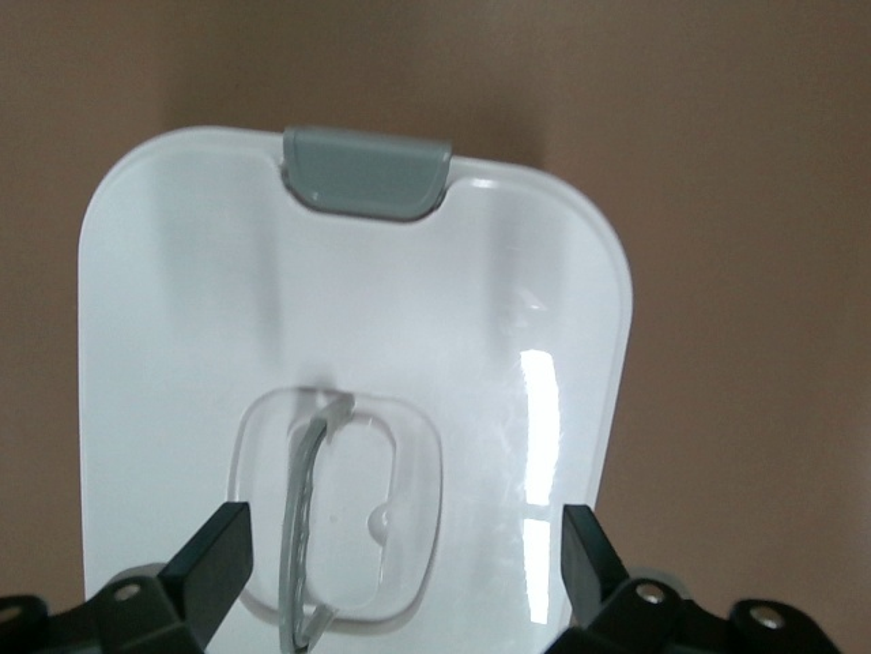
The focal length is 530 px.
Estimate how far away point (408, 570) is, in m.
0.26
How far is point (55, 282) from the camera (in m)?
0.37
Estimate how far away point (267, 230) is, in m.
0.21
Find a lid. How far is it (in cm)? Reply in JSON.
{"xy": [355, 361], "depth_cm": 22.8}
